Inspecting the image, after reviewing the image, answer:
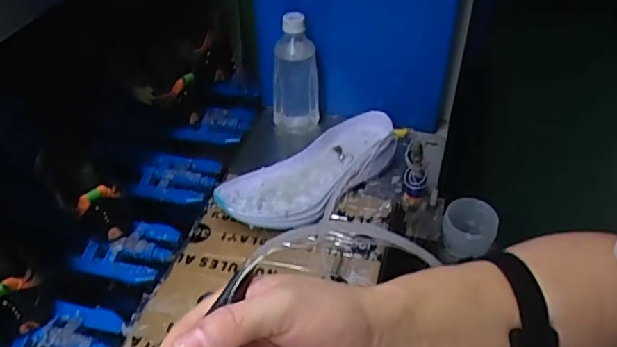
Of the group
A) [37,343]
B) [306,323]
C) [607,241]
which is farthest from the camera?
[37,343]

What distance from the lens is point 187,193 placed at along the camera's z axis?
783 mm

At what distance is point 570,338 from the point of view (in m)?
0.347

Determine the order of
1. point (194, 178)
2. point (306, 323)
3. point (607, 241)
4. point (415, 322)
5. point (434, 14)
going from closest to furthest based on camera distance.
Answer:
point (306, 323) < point (415, 322) < point (607, 241) < point (434, 14) < point (194, 178)

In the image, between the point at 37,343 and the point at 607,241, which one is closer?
the point at 607,241

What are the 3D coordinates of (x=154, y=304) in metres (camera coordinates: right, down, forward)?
(-0.170, 0.145, 0.585)

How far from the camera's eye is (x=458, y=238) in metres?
0.751

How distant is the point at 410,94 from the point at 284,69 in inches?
12.93

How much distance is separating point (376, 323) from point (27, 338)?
478 millimetres

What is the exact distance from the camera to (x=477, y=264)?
0.362m

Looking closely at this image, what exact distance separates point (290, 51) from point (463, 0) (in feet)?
0.826

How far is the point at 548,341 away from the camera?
352 millimetres

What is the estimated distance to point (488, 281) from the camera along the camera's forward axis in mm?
348

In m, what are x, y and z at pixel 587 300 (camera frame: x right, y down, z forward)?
(0.183, 0.084, 0.347)

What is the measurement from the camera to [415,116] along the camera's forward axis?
1080 millimetres

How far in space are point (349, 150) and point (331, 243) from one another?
0.160 meters

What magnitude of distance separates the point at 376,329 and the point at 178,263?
0.380 m

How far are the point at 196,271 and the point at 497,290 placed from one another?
1.235 feet

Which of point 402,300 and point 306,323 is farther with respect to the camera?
point 402,300

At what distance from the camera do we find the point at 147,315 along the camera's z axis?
0.571 m

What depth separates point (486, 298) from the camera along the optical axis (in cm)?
33.9

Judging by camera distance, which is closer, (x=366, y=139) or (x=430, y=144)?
(x=366, y=139)

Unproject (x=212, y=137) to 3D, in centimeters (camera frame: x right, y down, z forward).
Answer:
(-16.4, -6.1, 90.2)
